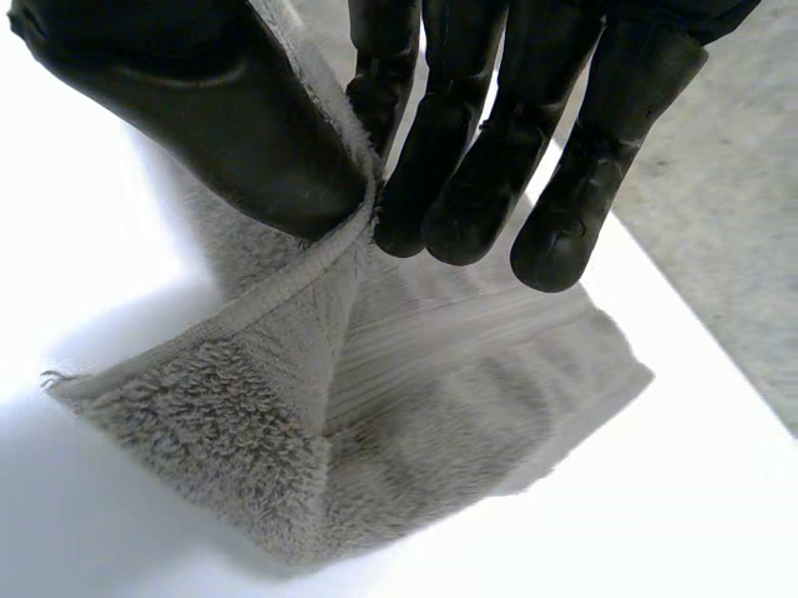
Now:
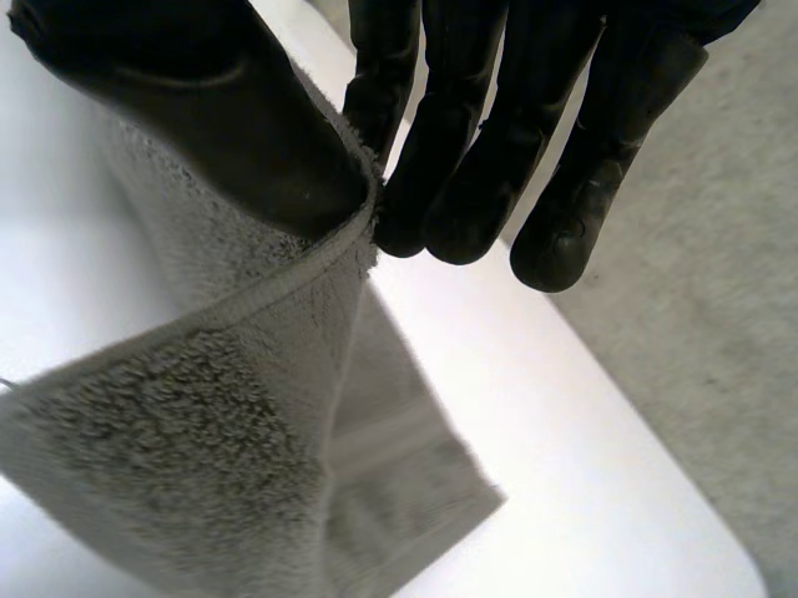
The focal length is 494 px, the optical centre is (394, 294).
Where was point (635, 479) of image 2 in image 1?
[706, 399]
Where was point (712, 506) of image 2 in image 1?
[792, 432]
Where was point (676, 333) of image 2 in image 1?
[762, 227]
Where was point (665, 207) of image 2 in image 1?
[761, 63]
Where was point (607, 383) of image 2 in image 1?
[670, 291]
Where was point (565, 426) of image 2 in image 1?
[627, 337]
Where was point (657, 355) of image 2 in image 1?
[735, 256]
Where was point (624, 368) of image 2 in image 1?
[690, 273]
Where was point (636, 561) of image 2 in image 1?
[713, 493]
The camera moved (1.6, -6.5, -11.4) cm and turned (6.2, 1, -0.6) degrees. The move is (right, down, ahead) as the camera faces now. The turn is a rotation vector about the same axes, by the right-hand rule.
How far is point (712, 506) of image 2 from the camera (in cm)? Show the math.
In image 1: (792, 432)
Lens distortion: small
With the camera's turn undone = (792, 432) rotated by (-6.2, -1, 0.6) degrees = (791, 494)
Parallax in x = 791 − 712 = 79 px
Pixels from centre = 791 − 394 = 397 px
Depth = (focal length × move right − pixels from centre × move ahead) ÷ parallax = (494 × 1.6 − 397 × (-11.4)) ÷ 79 = (790.4 − (-4525.8)) ÷ 79 = 5316.2 ÷ 79 = 67.3 cm
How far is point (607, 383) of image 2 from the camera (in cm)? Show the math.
In image 1: (670, 291)
Lens distortion: small
With the camera's turn undone = (670, 291) rotated by (-6.2, -1, 0.6) degrees = (660, 347)
Parallax in x = 660 − 607 = 53 px
Pixels from centre = 660 − 394 = 266 px
Depth = (focal length × move right − pixels from centre × move ahead) ÷ parallax = (494 × 1.6 − 266 × (-11.4)) ÷ 53 = (790.4 − (-3032.4)) ÷ 53 = 3822.8 ÷ 53 = 72.1 cm
